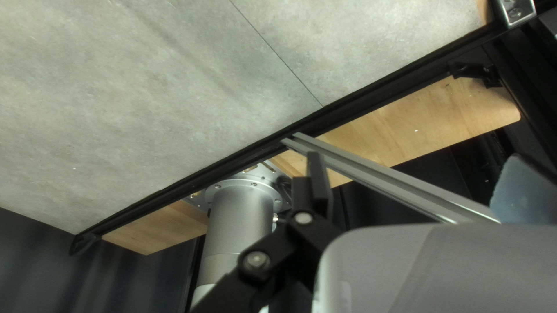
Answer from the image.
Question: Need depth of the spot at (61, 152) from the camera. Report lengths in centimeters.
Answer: It's roughly 43.9 centimeters from the lens.

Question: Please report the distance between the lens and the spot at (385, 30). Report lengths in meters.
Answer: 0.277 meters, roughly.

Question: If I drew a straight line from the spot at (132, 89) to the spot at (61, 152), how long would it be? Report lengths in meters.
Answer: Around 0.183 meters, point to point.

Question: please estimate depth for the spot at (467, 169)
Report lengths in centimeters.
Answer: Approximately 59.9 centimeters.

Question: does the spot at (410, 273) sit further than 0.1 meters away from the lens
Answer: no

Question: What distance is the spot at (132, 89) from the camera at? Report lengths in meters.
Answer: Maybe 0.345 meters.

